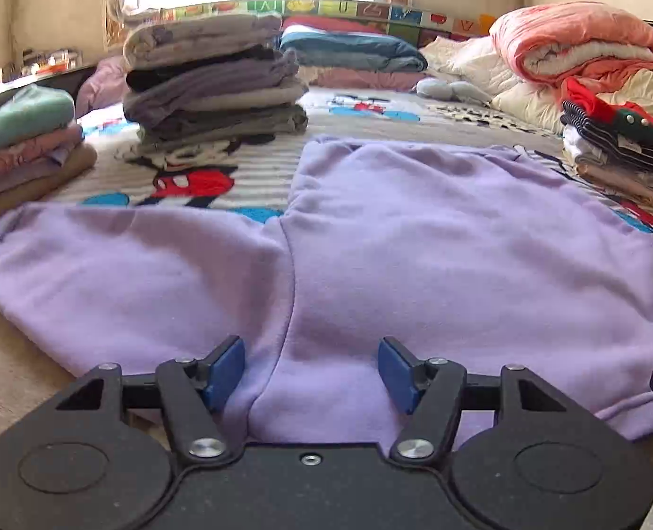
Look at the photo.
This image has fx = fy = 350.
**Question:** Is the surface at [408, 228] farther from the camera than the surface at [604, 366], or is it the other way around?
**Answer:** Depth comparison of the surface at [408, 228] and the surface at [604, 366]: the farther is the surface at [408, 228].

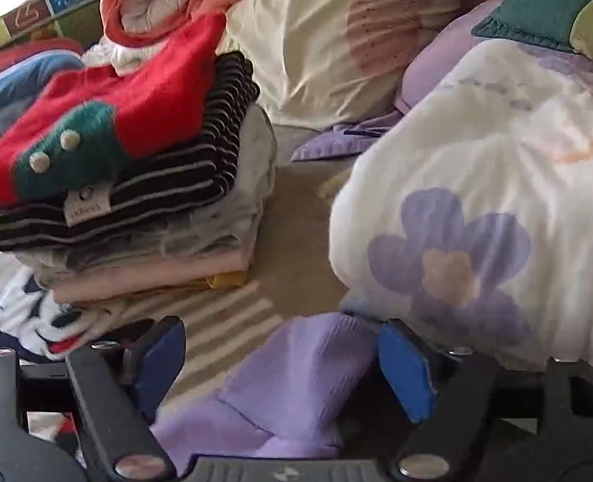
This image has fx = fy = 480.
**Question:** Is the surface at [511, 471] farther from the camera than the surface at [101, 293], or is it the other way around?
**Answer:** Depth comparison of the surface at [511, 471] and the surface at [101, 293]: the farther is the surface at [101, 293].

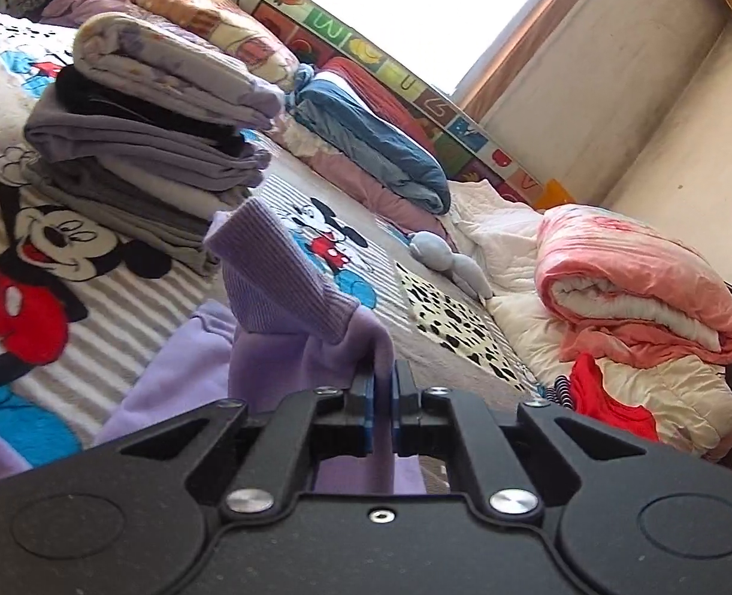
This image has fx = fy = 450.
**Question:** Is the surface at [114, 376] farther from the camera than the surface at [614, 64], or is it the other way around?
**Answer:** Depth comparison of the surface at [114, 376] and the surface at [614, 64]: the farther is the surface at [614, 64].

